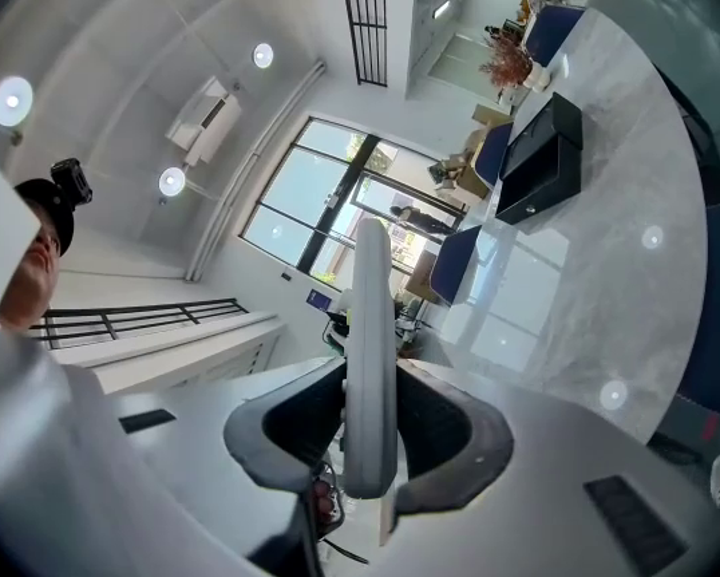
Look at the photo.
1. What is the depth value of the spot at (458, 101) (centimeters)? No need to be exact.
Approximately 302 cm
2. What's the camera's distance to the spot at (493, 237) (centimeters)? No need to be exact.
Approximately 53 cm
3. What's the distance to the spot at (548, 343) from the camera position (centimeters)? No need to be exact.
Approximately 21 cm
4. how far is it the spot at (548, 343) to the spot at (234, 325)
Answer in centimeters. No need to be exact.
Approximately 354 cm
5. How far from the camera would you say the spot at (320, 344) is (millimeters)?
Approximately 3817 mm
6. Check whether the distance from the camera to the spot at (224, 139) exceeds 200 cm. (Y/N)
Y
